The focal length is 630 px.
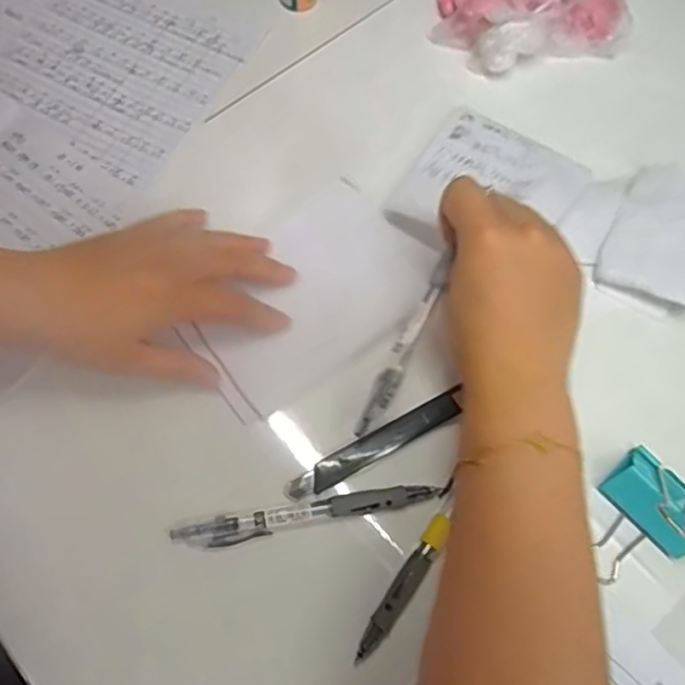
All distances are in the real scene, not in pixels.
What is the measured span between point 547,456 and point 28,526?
271 millimetres

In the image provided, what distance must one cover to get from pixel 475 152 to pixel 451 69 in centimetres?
8.5

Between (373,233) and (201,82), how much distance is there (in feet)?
0.553

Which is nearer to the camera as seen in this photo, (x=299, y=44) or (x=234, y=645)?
(x=234, y=645)

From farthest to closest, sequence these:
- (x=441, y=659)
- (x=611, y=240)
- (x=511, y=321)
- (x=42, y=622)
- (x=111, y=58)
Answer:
(x=111, y=58)
(x=611, y=240)
(x=42, y=622)
(x=511, y=321)
(x=441, y=659)

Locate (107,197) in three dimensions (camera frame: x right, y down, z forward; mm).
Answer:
(-150, -93, 397)

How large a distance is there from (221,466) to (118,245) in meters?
0.132

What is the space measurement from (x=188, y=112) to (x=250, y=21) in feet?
0.303

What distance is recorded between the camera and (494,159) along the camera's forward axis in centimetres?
40.3

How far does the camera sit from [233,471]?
0.346 metres

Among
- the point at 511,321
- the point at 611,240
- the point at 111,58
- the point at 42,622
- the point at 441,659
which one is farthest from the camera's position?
the point at 111,58

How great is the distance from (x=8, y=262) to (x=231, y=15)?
0.872 ft

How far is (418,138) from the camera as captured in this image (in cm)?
42.4

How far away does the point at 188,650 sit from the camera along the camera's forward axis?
323 mm

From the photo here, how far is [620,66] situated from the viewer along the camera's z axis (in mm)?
458

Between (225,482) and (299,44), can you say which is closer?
(225,482)

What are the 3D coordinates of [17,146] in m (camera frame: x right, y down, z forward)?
(-0.212, -0.128, 0.404)

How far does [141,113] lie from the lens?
426 mm

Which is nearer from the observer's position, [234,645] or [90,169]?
[234,645]

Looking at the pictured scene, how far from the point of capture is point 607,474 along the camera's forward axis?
351mm

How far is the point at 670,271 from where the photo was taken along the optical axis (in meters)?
0.385

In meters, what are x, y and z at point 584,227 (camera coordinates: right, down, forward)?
(0.146, -0.070, 0.394)

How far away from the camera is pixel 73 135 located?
0.416 m
